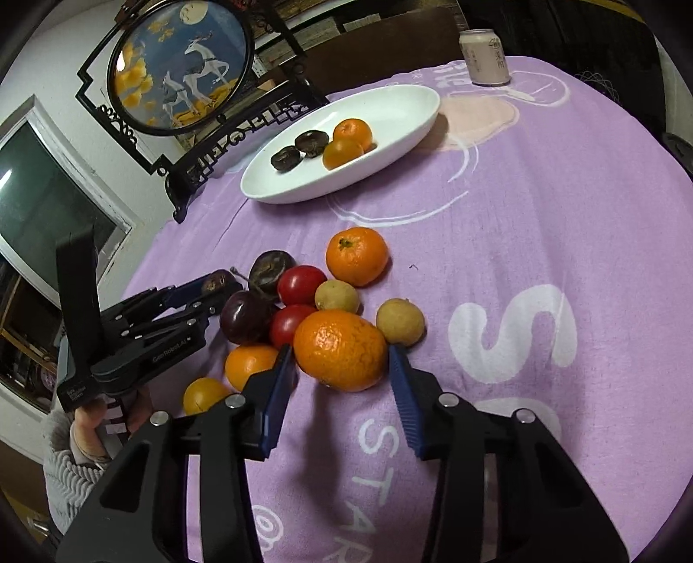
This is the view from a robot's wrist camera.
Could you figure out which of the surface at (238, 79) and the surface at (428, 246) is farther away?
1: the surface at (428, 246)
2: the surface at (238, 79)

2

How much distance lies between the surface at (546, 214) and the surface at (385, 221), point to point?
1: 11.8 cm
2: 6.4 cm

1

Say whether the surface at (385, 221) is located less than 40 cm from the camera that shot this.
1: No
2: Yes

2

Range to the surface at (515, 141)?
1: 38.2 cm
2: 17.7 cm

2

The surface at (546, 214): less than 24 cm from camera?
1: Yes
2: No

1

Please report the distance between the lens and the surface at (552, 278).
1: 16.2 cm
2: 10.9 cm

2

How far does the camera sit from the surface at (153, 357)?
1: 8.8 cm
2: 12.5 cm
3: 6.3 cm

2

